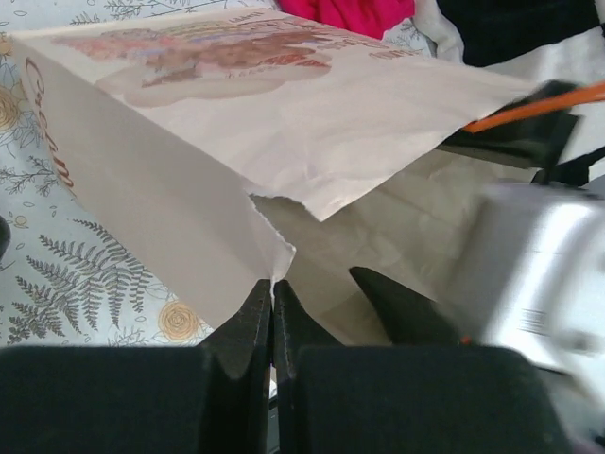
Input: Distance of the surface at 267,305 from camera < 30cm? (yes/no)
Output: yes
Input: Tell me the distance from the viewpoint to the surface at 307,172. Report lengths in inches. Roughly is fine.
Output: 5
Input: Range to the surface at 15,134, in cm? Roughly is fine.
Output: 32
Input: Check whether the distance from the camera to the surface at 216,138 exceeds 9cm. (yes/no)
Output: yes
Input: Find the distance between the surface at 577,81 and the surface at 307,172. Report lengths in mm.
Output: 496
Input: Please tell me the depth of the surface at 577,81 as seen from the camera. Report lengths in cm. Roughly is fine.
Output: 48
